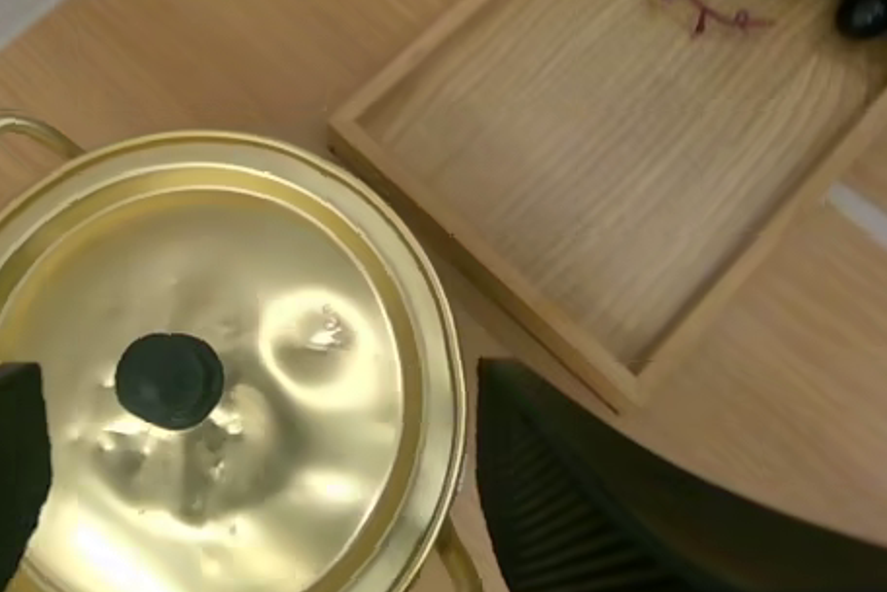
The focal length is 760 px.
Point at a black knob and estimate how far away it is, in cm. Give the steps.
Position in the image: (168, 376)
Edge pixels: (169, 333), (169, 431)
Size in pixels = 431 − 333 = 98 px
Actual size ≈ 2.7 cm
Depth = focal length × actual size / size in pixels = 760 × 2.7 / 98 = 20.9 cm
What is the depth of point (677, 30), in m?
0.33
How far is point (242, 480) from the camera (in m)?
0.22
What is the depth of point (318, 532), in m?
0.21
